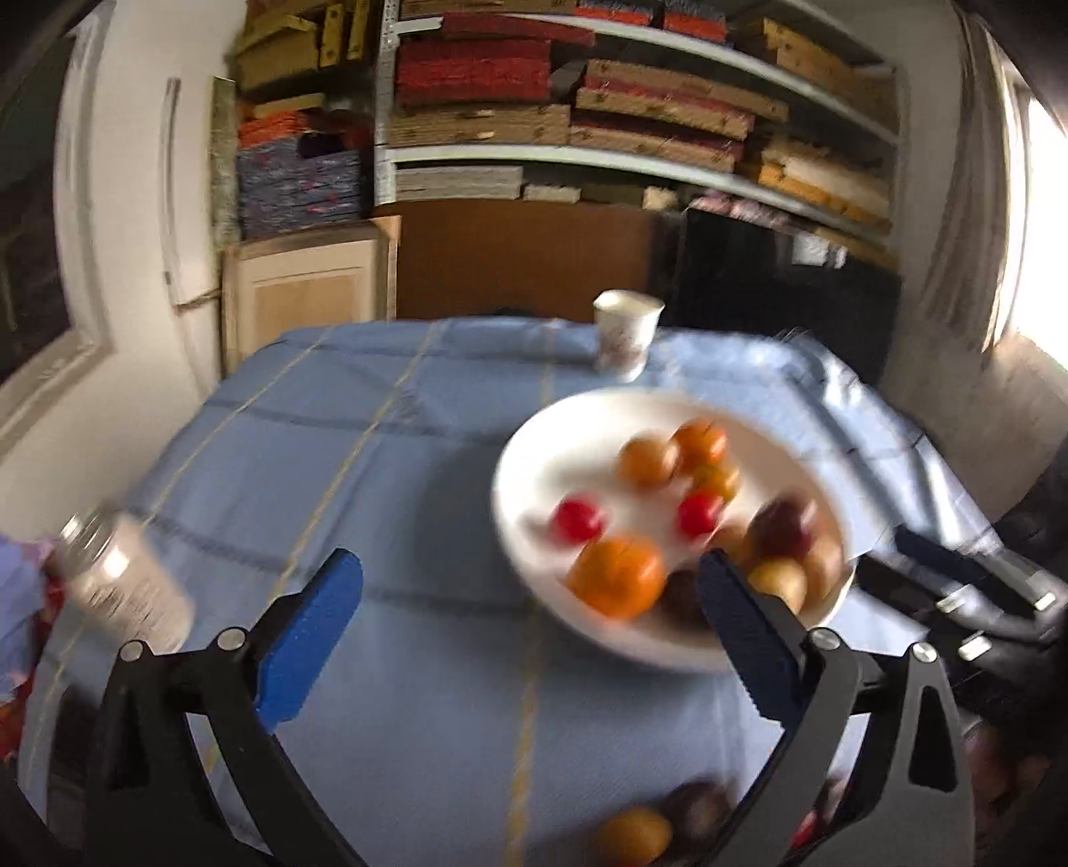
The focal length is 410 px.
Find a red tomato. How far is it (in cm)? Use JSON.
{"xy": [576, 522], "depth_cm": 23.5}
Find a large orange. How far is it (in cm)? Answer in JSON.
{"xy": [621, 576], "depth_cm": 18.5}
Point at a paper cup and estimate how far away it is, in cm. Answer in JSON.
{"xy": [628, 317], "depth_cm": 40.9}
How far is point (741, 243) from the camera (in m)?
1.00
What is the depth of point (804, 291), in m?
1.06
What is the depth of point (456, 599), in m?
0.22
